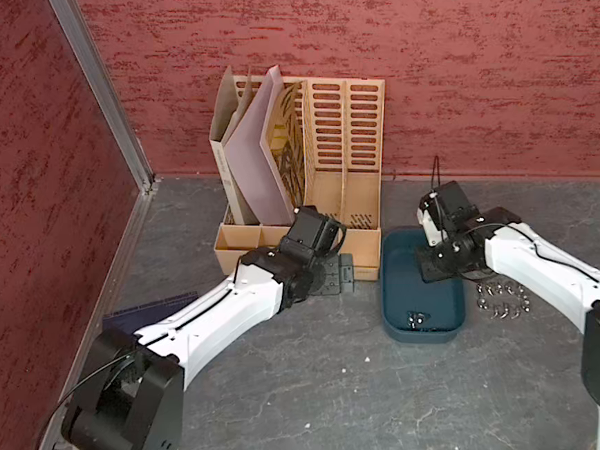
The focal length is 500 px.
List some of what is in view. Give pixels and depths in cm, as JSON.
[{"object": "patterned gold black booklet", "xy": [287, 143], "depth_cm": 102.2}, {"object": "pile of silver wing nuts", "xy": [415, 319], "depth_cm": 97.8}, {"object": "pink paper folder", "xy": [263, 189], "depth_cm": 102.4}, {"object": "beige plastic file organizer", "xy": [325, 138], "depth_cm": 117.4}, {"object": "brown cardboard folder", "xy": [229, 101], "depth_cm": 98.5}]
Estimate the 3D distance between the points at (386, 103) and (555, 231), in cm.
48.4
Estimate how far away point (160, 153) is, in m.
1.212
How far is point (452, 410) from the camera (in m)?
0.880
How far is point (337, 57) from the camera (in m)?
1.012
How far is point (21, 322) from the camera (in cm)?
82.5
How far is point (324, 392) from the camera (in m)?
0.901
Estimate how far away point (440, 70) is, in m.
1.029
